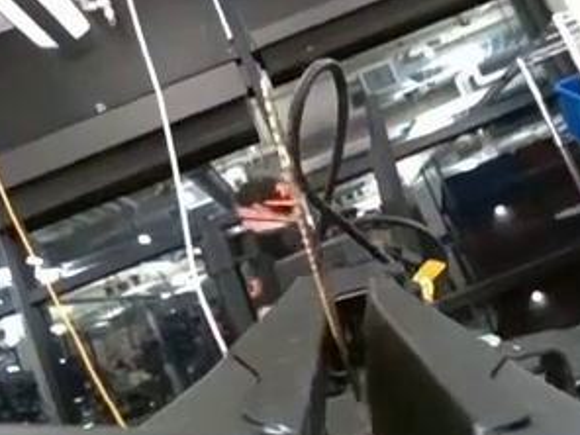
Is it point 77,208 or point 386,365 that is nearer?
point 386,365

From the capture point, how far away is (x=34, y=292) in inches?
137.24

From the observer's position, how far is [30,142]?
328.1cm

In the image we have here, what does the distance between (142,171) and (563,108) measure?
205.9 centimetres

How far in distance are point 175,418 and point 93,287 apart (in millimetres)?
3628

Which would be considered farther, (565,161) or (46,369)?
(46,369)

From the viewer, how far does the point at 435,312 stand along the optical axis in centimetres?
8.8

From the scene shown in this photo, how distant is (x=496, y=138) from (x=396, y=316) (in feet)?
11.569

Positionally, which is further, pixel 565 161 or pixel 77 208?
pixel 77 208

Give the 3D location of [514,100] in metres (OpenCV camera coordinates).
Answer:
(1.173, -0.614, 3.347)

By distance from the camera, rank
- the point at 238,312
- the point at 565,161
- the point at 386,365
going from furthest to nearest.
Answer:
the point at 565,161 → the point at 238,312 → the point at 386,365

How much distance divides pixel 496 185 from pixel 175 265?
5.862 feet

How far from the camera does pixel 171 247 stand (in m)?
3.507

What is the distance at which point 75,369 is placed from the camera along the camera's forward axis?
347.2 cm

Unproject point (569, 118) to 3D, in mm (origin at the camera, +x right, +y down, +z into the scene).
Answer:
(1038, -370, 2384)

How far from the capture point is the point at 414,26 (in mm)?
3376

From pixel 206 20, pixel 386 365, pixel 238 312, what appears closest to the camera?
pixel 386 365

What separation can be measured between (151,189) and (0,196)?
2.609ft

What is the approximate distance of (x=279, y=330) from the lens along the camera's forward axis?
8.2 cm

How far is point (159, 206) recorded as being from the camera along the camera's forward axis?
3508 millimetres

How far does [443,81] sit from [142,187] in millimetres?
1742

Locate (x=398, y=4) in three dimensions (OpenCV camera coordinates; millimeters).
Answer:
(560, -1103, 3272)

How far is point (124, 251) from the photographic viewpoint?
3507 mm
